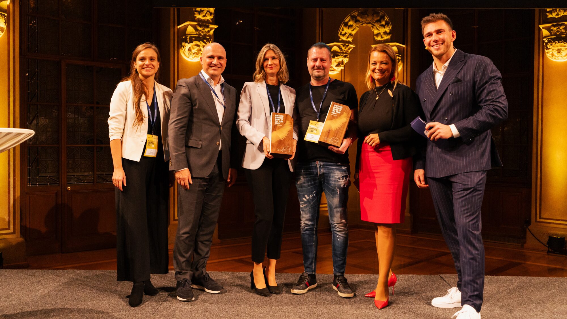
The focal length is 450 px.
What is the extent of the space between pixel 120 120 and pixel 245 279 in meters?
1.37

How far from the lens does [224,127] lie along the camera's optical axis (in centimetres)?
269

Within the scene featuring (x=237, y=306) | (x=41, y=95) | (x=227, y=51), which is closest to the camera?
(x=237, y=306)

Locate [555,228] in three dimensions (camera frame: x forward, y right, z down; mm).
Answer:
(4828, 2940, 741)

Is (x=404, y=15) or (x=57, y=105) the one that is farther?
(x=404, y=15)

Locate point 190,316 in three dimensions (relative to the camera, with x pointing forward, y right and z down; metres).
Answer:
(2.33, -0.48, 0.82)

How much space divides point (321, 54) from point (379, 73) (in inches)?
14.4

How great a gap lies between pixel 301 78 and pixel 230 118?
11.2ft

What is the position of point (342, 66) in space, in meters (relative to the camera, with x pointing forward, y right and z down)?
(5.97, 0.78, -1.24)

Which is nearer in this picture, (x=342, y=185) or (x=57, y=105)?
(x=342, y=185)

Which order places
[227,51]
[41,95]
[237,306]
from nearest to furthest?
[237,306], [41,95], [227,51]

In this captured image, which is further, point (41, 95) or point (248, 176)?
point (41, 95)

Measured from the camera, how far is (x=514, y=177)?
17.6ft

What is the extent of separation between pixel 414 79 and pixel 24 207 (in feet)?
15.6

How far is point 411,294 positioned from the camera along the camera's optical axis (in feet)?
9.05

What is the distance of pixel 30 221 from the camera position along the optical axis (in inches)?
173

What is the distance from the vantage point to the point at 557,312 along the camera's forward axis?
2424mm

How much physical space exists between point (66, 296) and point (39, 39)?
2892 millimetres

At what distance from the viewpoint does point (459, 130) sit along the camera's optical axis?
2199 millimetres

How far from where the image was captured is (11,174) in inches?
158

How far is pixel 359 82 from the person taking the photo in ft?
20.1

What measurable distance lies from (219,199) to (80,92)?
8.94 ft

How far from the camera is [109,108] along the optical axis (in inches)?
193
